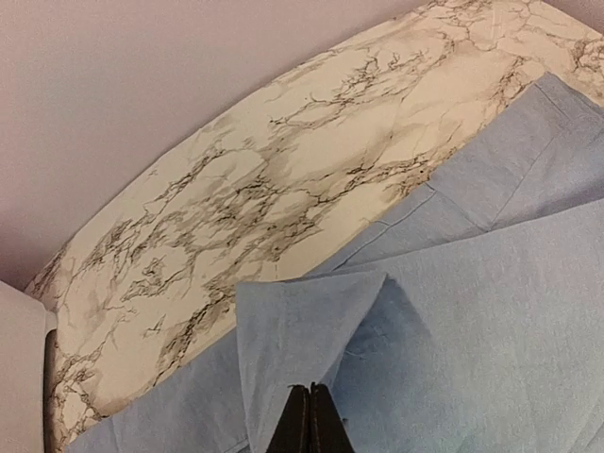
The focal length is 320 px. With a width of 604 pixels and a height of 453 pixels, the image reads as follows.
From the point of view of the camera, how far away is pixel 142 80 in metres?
0.30

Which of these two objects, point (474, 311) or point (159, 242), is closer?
point (474, 311)

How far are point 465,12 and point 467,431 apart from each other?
1.570ft

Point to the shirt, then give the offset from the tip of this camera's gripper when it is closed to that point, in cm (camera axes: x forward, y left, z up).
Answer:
(472, 311), offset (8.4, -10.1, 0.4)

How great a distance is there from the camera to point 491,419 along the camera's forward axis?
147 millimetres

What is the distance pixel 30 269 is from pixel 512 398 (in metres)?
0.61

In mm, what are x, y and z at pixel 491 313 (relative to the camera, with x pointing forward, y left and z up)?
(172, -114, -50)

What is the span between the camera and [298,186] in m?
0.29

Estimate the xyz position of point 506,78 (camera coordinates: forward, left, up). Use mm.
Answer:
(269, -213, 166)

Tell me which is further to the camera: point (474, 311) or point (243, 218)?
point (243, 218)

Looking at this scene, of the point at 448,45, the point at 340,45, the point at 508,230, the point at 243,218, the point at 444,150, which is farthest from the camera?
the point at 340,45

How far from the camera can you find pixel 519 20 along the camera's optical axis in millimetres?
300

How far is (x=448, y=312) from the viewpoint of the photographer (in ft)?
0.60

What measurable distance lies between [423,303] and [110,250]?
0.35 metres

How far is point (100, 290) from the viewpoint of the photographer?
1.046 feet

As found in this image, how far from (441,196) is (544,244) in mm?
85

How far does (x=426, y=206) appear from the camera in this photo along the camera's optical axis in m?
0.23

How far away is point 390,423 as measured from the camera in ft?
0.55
